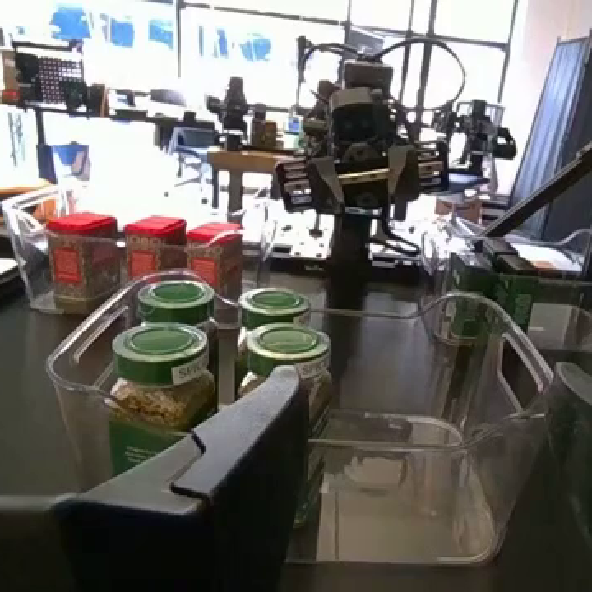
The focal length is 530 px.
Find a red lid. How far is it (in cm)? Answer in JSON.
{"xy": [165, 229], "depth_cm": 53.4}
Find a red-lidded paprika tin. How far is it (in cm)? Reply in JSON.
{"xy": [81, 237], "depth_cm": 48.9}
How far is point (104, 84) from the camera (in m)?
3.109
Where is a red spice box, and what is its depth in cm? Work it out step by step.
Location: (216, 239)
Edges: (189, 260), (242, 260)
Apparent size = 242 − 189 = 53 px
Physical size ≈ 5.3 cm
Distance = focal length × physical size ÷ apparent size = 530 × 5.3 ÷ 53 = 53.0 cm
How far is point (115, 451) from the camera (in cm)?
26.0
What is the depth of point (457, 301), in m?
0.398
